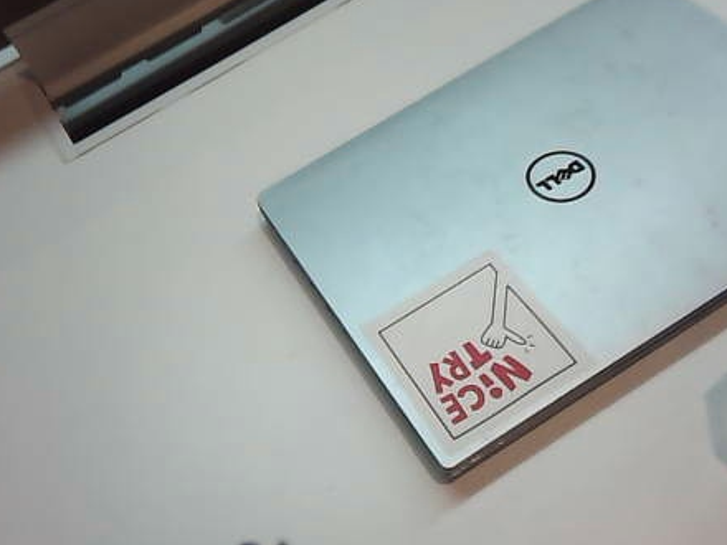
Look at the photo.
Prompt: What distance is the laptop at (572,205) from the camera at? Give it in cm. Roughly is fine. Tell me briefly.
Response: The laptop at (572,205) is at a depth of 45 centimetres.

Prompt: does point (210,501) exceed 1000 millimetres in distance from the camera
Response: no

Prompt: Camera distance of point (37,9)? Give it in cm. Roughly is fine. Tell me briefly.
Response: The depth of point (37,9) is 63 centimetres.

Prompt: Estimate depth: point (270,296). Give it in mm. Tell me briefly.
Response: Point (270,296) lies at roughly 477 millimetres from the camera.

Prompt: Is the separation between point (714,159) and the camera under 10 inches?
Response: no

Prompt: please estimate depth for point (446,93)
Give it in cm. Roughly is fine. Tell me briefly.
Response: Point (446,93) is at a depth of 52 centimetres.

